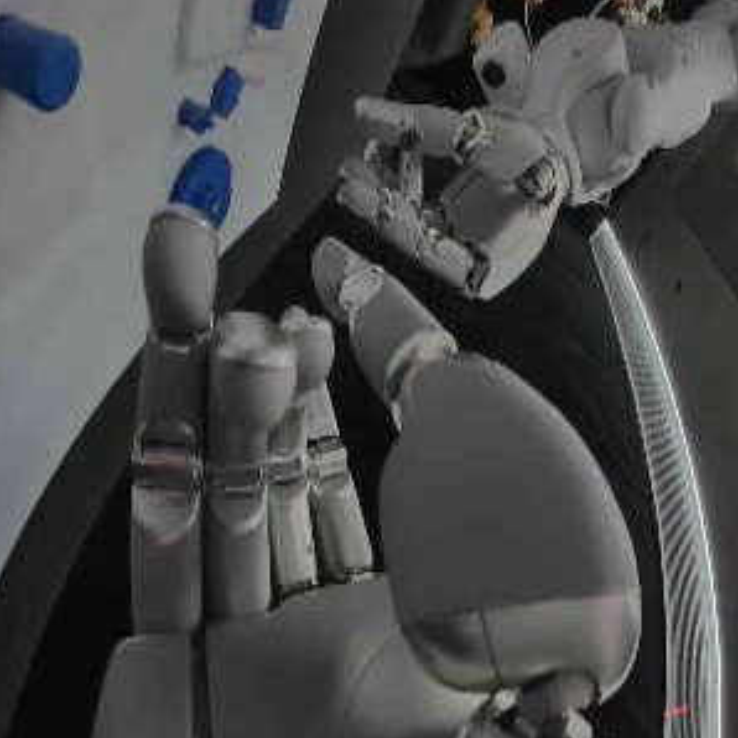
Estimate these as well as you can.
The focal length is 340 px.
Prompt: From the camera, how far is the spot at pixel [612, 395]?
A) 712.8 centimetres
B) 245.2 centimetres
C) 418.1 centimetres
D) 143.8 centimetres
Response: D

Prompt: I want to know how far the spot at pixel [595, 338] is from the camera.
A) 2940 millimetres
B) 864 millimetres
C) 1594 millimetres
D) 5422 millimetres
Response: C

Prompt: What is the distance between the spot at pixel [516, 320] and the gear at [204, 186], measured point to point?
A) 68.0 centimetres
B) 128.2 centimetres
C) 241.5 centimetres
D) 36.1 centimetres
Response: B

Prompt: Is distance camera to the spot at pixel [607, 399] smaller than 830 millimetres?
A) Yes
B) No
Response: B

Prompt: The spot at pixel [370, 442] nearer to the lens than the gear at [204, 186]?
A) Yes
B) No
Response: B

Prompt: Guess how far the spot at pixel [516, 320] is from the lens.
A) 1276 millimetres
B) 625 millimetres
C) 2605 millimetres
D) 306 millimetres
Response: A

